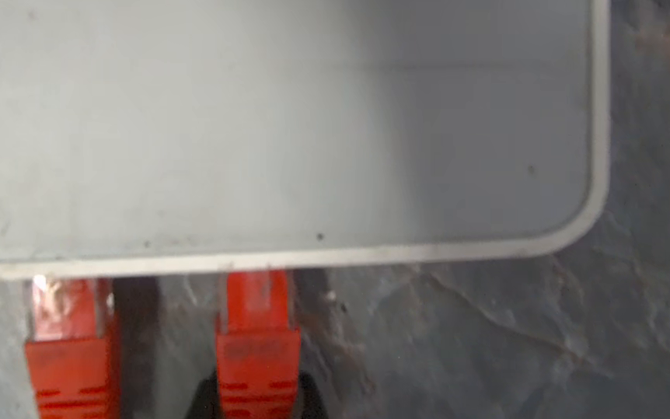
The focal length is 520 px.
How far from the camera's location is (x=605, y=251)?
0.11m

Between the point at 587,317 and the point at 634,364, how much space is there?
13mm

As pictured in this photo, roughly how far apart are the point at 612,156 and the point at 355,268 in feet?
0.17

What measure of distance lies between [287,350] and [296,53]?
0.04m

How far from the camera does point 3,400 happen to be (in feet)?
0.31

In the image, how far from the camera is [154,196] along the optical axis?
0.07 meters

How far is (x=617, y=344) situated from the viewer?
11.6cm

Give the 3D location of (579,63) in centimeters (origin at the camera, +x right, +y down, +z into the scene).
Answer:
(3.5, -2.1, 8.2)

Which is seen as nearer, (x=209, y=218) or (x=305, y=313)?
(x=209, y=218)

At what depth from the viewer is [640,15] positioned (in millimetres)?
103

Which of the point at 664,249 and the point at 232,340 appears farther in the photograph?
the point at 664,249

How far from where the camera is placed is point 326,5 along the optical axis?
0.242ft

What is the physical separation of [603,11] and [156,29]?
66 mm

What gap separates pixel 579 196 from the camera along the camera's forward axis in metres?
0.09

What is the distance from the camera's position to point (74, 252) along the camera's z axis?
7.3cm

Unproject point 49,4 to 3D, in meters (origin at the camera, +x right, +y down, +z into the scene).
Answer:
(-0.040, -0.027, 0.065)

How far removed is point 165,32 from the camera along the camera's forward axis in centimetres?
7.0

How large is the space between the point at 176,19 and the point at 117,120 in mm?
16

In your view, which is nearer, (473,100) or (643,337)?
(473,100)

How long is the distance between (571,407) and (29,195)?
0.10 meters

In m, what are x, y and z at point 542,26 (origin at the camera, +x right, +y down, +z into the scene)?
(0.030, -0.026, 0.080)
